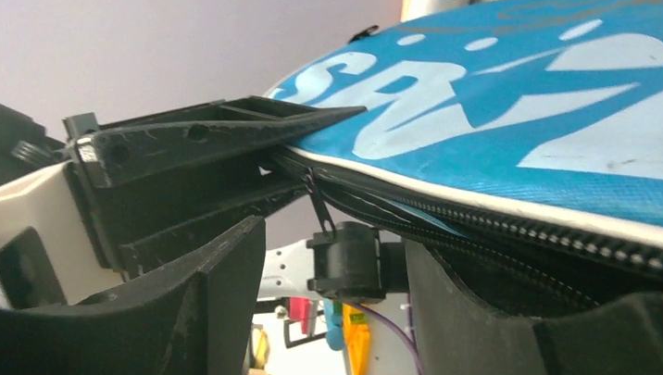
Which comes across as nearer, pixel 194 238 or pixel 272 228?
pixel 194 238

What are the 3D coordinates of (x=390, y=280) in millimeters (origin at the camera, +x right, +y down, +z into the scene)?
(69, 108, 470)

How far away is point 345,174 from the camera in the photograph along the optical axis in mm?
142

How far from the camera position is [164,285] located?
8.3cm

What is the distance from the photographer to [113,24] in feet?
1.94

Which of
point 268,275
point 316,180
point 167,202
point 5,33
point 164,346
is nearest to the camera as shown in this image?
point 164,346

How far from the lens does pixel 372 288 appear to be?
0.44 m

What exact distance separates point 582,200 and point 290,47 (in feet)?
2.02

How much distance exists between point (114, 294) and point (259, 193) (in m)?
0.13

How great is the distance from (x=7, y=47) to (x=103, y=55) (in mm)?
124

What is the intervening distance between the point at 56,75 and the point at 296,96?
53.6 cm

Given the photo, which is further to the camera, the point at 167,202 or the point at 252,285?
the point at 167,202

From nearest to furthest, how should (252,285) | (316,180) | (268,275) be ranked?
(252,285), (316,180), (268,275)

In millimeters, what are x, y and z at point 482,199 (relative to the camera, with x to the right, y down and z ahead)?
(35, 3, 91)

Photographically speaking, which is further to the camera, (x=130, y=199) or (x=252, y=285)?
(x=130, y=199)

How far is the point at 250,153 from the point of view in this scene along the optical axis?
0.21m

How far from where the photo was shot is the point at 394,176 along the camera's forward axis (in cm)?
11.8

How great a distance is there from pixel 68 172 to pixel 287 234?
477 millimetres

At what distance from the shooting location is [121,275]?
0.616ft

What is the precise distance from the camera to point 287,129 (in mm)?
191

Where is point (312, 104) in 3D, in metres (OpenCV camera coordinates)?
(-0.011, -0.050, 0.241)

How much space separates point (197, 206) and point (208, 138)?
0.04 meters

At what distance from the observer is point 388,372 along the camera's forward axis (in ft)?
2.20
